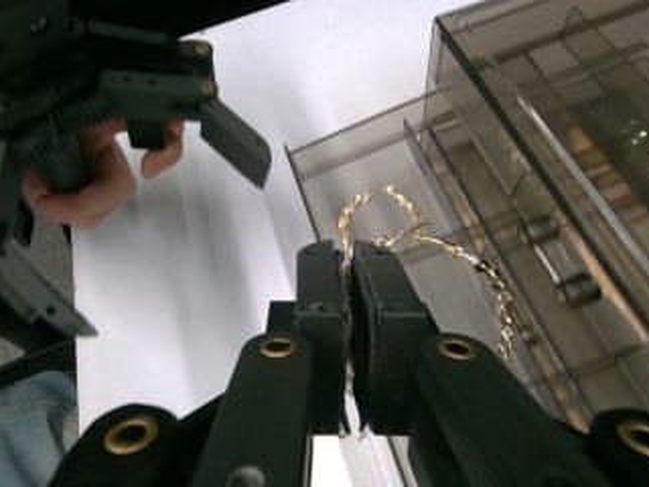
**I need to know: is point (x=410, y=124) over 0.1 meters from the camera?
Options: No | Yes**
Yes

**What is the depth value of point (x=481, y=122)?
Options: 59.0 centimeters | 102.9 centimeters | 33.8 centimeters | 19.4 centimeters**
19.4 centimeters

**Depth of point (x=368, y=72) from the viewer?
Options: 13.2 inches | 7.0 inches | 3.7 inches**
13.2 inches

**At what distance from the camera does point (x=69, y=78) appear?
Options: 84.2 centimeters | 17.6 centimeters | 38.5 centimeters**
17.6 centimeters

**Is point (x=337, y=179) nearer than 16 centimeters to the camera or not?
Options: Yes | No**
No

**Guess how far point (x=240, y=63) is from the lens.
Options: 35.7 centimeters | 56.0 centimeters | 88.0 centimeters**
35.7 centimeters

